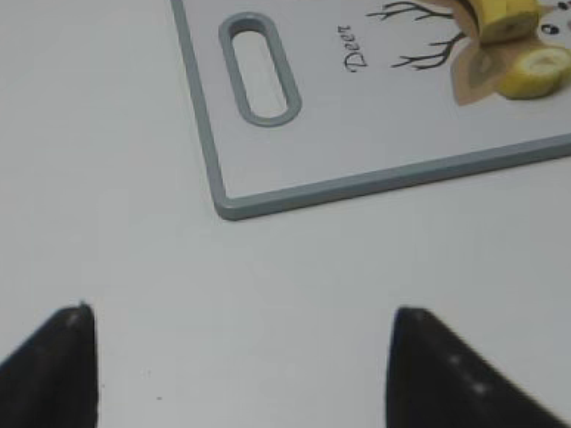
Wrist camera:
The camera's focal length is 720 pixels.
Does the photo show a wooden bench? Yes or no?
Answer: No
Find out if the board at (x=341, y=183) is farther than 60 cm from the camera
Yes or no?
Answer: No
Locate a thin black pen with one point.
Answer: No thin black pen in view
